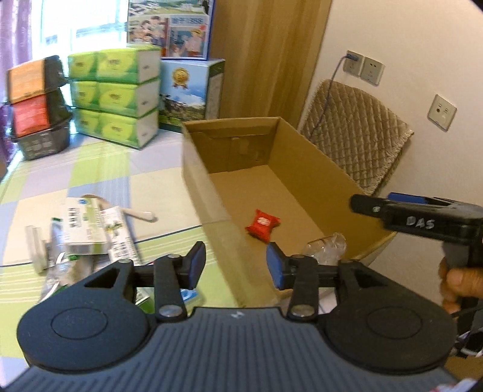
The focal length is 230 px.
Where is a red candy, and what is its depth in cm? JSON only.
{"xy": [262, 222], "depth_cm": 37.3}
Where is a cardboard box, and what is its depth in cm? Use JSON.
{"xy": [304, 144], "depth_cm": 40.7}
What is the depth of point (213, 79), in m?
0.520
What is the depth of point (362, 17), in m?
0.543
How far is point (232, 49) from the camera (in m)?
0.621
